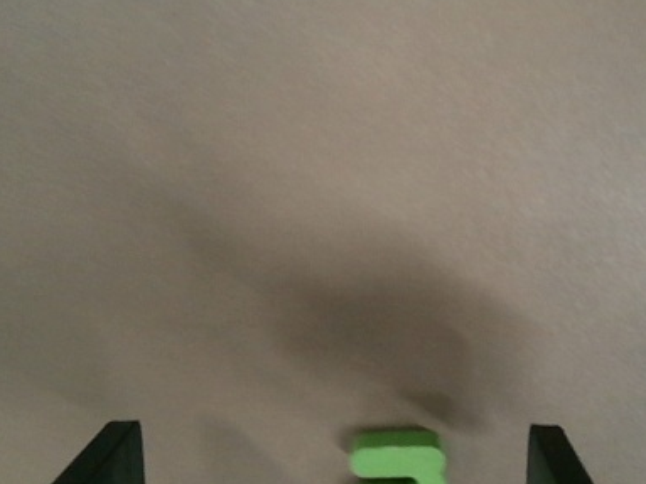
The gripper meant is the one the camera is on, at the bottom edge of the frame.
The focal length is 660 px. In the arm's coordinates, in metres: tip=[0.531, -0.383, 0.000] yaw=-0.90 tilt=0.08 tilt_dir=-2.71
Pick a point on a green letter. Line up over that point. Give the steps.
Green letter: pixel (395, 478)
Spot straight below the gripper: (337, 448)
Gap right in the picture ≈ 0.015 m
Gap up in the picture ≈ -0.009 m
Picture right, in the arm's axes = (cos(yaw), sin(yaw)) = (cos(-0.90), sin(-0.90)) = (0.622, -0.783)
Picture up, in the arm's axes = (-sin(yaw), cos(yaw)) = (0.783, 0.622)
Move = gap right × picture right + gap up × picture up = 0.015 × (0.622, -0.783) + (-0.009) × (0.783, 0.622) = (0.002, -0.017) m
Target = tip + move = (0.531, -0.383) + (0.002, -0.017) = (0.533, -0.400) m
Distance to move = √(0.002² + (-0.017)²) = 0.017 m
Lined up already (within 0.02 m)? 0.017 < 0.02, so yes
